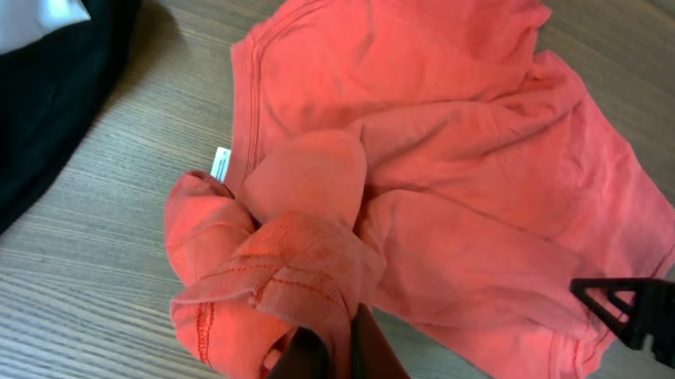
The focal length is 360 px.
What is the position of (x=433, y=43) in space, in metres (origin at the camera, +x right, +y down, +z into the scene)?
(0.095, -0.146, 0.357)

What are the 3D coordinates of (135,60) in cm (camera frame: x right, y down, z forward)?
(-16.9, -10.8, 30.1)

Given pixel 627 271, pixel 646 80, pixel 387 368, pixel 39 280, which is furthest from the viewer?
pixel 646 80

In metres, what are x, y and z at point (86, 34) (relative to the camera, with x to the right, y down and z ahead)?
(-0.171, -0.106, 0.246)

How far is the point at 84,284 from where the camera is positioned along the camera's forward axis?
283mm

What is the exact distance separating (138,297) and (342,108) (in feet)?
0.781

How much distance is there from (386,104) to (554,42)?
0.229 meters

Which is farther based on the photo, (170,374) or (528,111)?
(528,111)

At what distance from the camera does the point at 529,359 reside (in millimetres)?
373

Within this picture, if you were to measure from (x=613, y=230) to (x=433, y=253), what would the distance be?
0.234 metres

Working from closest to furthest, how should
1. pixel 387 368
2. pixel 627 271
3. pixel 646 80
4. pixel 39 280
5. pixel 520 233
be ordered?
1. pixel 387 368
2. pixel 39 280
3. pixel 520 233
4. pixel 627 271
5. pixel 646 80

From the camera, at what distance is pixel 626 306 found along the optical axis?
1.178ft

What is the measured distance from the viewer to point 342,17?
336 millimetres

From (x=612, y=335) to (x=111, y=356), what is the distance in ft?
1.679

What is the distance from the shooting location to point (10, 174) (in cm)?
25.7

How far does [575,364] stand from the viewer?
0.385m

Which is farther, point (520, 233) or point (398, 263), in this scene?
point (520, 233)

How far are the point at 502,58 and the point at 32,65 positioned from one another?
404 millimetres

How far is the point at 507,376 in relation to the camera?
367 millimetres

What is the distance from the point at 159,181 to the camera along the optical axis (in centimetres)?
30.1

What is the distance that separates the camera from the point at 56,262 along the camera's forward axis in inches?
11.01

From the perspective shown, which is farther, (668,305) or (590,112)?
(590,112)
